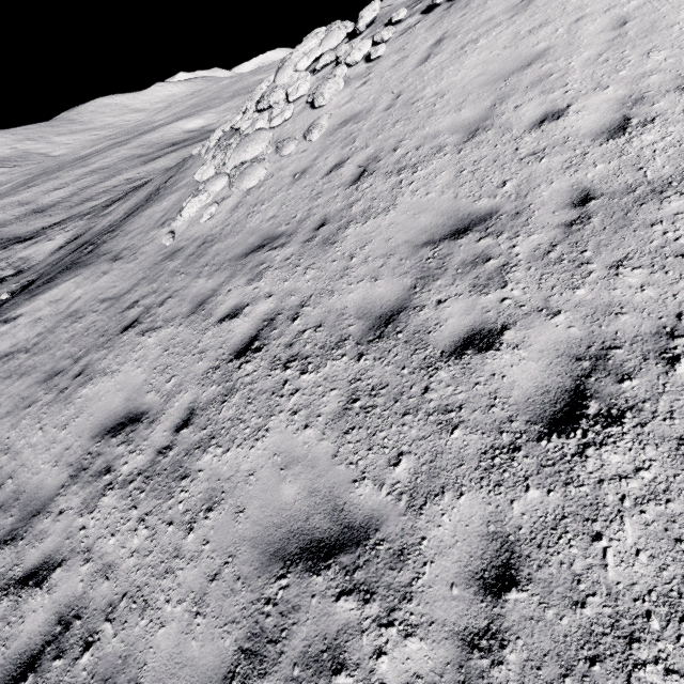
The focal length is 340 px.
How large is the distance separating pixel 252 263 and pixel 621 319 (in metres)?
5.86

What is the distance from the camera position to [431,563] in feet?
8.49

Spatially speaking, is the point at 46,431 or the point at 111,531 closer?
the point at 111,531

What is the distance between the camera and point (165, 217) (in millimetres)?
12281

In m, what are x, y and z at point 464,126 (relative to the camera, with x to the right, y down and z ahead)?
(2.20, -3.86, 6.14)

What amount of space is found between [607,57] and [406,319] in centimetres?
554

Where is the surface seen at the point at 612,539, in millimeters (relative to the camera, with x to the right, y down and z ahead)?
(1778, 1294, 2244)

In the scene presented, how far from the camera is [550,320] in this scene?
11.0 feet

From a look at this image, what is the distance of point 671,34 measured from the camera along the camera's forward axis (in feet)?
16.5

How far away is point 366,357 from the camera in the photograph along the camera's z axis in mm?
4098

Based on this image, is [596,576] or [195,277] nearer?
[596,576]

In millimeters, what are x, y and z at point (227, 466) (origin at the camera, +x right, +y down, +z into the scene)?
(-1346, 1459, 4008)

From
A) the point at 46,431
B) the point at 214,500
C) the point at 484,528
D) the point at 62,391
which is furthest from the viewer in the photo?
the point at 62,391

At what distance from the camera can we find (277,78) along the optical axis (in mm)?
12953

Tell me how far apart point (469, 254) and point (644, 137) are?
256 cm

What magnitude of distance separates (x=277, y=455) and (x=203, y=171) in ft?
39.2

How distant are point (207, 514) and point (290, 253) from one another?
4418mm

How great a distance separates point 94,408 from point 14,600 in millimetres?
2771

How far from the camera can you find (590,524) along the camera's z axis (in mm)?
2334

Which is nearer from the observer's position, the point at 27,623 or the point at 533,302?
the point at 533,302

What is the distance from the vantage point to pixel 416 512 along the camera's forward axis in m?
2.85

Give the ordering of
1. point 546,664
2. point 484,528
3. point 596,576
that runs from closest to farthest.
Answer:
point 546,664 → point 596,576 → point 484,528

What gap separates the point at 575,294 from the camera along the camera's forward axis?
11.2 ft
